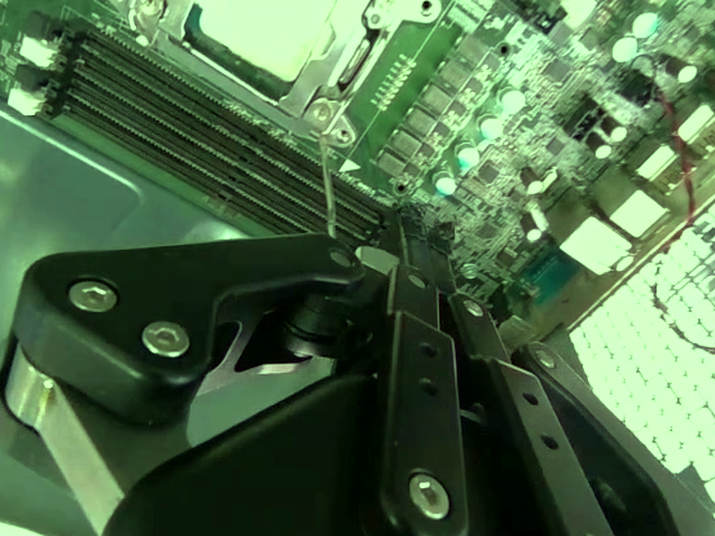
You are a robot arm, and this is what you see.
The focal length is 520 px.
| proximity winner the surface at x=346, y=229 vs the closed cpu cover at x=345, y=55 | The closed cpu cover at x=345, y=55 |
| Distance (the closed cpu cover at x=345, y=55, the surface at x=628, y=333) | 14 centimeters |
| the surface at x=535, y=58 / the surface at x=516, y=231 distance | 7 centimeters |
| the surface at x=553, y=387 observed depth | 11 centimeters |
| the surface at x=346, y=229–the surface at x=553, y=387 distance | 14 centimeters |
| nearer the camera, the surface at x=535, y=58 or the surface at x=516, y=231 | The surface at x=535, y=58 |
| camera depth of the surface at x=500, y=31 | 18 centimeters |
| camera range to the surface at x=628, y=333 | 18 centimeters |
